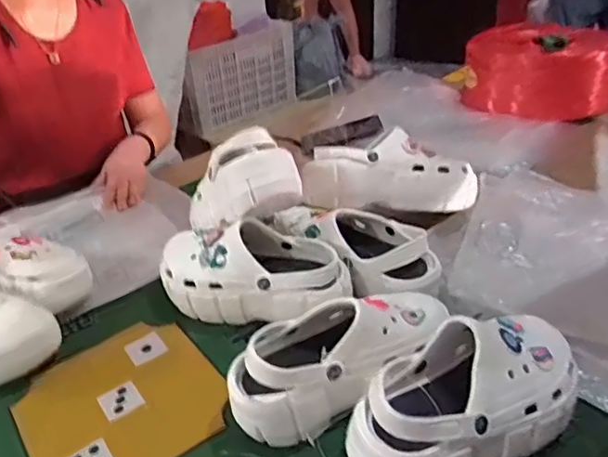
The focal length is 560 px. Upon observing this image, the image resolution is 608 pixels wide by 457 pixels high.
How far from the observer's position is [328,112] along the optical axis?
1.222 m

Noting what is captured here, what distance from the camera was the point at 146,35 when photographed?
96.46 inches

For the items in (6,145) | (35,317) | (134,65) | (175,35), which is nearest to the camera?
(35,317)

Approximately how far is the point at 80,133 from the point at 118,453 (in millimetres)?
723

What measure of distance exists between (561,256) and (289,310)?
1.413 ft

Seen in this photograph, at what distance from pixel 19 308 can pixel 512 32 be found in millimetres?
959

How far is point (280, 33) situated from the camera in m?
2.796

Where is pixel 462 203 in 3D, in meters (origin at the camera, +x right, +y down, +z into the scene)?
(0.224, -0.033, 0.830)

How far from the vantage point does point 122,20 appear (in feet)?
3.759

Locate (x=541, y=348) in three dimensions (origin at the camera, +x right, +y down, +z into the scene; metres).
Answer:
(0.224, 0.116, 0.544)

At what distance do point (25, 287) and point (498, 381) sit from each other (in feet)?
1.844

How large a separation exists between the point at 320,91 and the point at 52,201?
1.859 m

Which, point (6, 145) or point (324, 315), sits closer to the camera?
point (324, 315)

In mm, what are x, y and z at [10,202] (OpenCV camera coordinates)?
(-571, -51, 1050)

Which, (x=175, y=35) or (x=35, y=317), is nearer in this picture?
(x=35, y=317)

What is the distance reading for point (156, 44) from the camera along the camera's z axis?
245.3 centimetres

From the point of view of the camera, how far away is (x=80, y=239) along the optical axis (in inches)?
35.64

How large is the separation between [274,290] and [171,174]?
1.445m

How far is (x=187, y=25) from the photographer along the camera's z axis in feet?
8.279

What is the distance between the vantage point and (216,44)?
2.640m

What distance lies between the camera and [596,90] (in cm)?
110.8

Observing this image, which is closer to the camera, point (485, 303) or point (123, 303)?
point (485, 303)

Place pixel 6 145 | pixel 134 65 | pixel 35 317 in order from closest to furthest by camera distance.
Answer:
pixel 35 317 → pixel 6 145 → pixel 134 65
